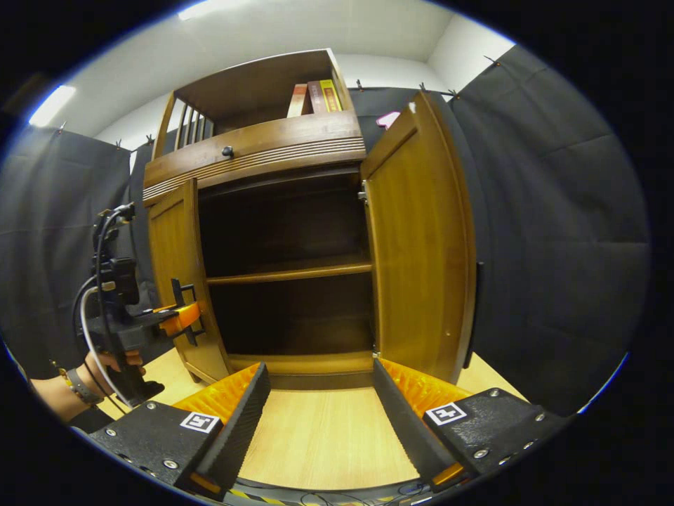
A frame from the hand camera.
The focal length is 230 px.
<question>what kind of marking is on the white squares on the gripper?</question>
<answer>a black and white square code pattern</answer>
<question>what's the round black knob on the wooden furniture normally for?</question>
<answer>pulling the drawer open</answer>
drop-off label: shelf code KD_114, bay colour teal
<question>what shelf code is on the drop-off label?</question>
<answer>KD_114</answer>
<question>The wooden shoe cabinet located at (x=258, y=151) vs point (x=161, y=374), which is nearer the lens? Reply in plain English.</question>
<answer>In the depth comparison of the wooden shoe cabinet located at (x=258, y=151) and point (x=161, y=374), the closer one is the wooden shoe cabinet located at (x=258, y=151).</answer>
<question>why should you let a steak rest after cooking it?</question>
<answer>resting helps the meat hold onto its juices when you cut it.</answer>
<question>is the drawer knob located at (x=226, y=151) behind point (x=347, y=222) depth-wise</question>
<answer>Nope.</answer>
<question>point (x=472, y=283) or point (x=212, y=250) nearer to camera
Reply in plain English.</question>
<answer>When point (x=472, y=283) and point (x=212, y=250) are compared by distance to the camera, the closer is point (x=472, y=283).</answer>
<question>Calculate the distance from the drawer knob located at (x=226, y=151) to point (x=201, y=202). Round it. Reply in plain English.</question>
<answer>A straight line from the drawer knob located at (x=226, y=151) to point (x=201, y=202) would be 18 cm long.</answer>
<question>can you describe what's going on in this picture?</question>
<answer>a wooden cabinet stands with both doors open and empty shelves inside, while a hand on the left holds a gripper device at one door and another gripper's jaws show in front.</answer>
